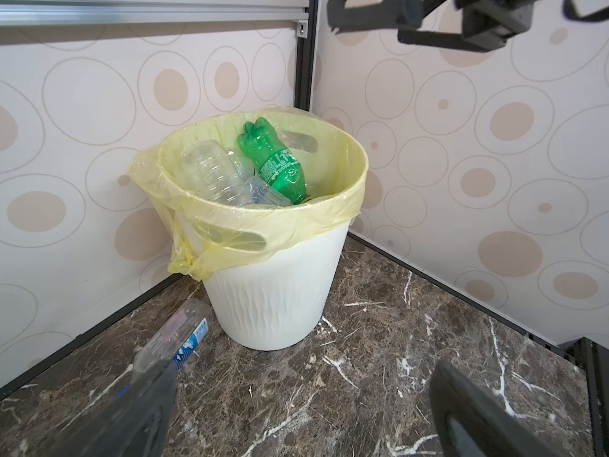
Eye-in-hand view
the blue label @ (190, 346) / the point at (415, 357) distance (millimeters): 386
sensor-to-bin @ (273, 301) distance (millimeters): 339
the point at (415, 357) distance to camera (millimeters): 455
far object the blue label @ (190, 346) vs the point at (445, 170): point at (445, 170)
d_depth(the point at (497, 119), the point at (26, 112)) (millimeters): 143
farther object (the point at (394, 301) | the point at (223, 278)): point at (394, 301)
